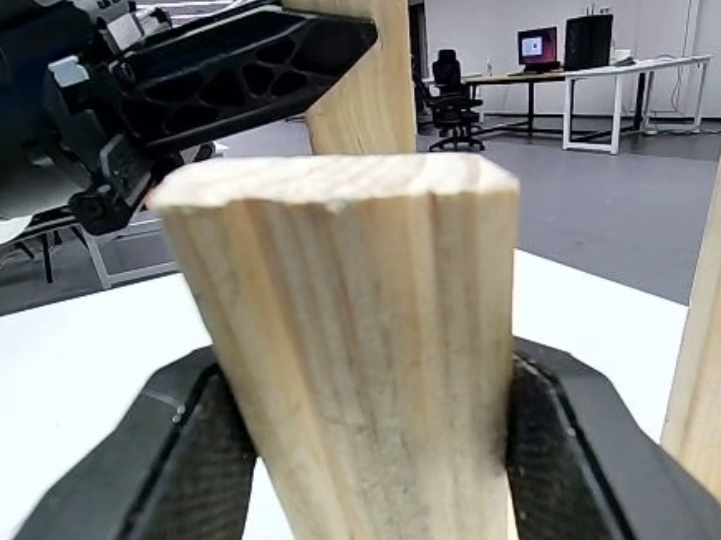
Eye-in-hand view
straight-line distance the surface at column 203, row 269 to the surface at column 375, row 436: 3.7 centimeters
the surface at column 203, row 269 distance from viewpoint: 7.0 centimeters
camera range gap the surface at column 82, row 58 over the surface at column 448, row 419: 7.9 centimeters
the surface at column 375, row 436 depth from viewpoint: 7.9 centimeters
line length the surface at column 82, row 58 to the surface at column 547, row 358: 15.6 centimeters
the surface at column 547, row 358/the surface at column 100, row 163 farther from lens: the surface at column 100, row 163
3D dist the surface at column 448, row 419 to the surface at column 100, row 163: 12.8 centimeters
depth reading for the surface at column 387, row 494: 8.3 centimeters
